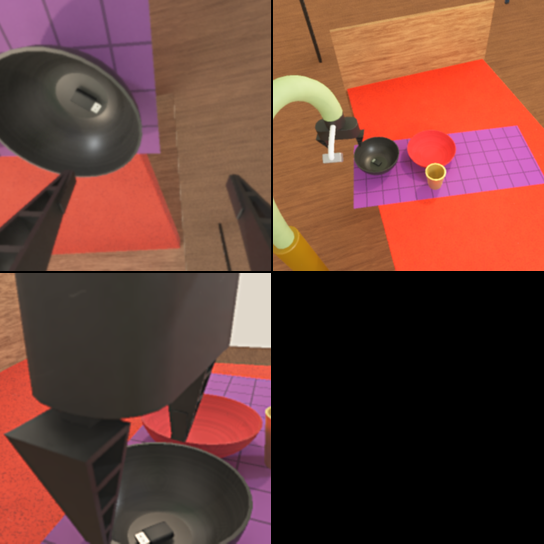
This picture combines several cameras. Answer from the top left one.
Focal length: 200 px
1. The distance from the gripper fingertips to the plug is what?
160 millimetres
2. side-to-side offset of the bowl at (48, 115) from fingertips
left: 137 millimetres
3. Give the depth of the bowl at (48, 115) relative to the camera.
267 millimetres
